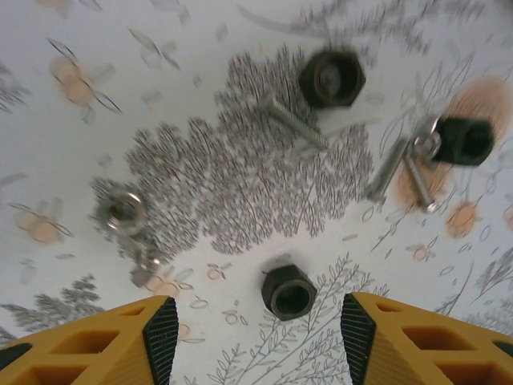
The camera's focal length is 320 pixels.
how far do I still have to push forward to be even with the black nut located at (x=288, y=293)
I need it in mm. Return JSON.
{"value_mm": 54}

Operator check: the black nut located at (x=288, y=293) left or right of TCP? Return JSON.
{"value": "right"}

